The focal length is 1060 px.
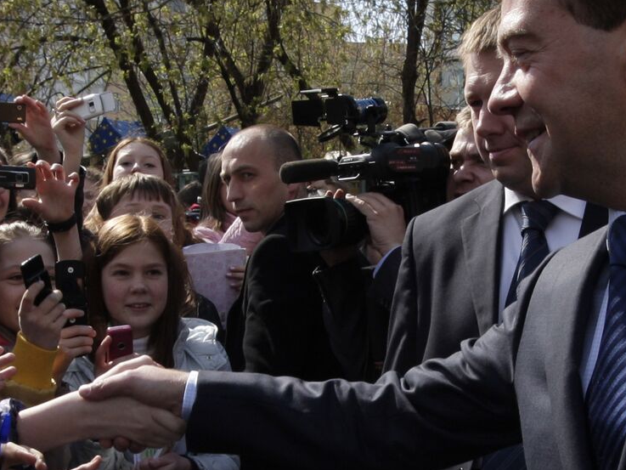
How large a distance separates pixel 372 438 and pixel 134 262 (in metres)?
1.69

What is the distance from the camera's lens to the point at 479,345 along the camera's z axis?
232 cm

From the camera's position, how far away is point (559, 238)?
2.66 m

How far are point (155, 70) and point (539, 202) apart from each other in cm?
621

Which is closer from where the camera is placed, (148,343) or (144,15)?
(148,343)

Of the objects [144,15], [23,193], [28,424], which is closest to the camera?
[28,424]

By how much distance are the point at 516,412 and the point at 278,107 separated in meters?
7.66

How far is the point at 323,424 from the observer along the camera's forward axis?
7.45 ft

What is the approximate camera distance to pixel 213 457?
3438mm

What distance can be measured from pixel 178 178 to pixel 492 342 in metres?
6.63

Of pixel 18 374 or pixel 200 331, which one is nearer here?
pixel 18 374

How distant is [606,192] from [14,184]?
2584 mm

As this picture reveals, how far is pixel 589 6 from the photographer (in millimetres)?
1976

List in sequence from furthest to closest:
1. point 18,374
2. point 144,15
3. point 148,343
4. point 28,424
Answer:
1. point 144,15
2. point 148,343
3. point 18,374
4. point 28,424

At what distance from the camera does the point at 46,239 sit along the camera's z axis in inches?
151

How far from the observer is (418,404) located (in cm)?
232

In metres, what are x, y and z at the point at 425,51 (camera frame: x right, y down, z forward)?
(1.10, -1.80, 10.64)

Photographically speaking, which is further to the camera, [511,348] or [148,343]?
[148,343]

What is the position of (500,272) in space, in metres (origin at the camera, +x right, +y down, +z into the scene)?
(0.46, 0.09, 2.67)

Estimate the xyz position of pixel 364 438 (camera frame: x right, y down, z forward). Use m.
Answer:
(0.11, 0.44, 2.29)

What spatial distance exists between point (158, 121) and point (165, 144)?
0.83 metres

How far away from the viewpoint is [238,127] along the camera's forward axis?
942 centimetres

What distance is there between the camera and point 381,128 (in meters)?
4.12
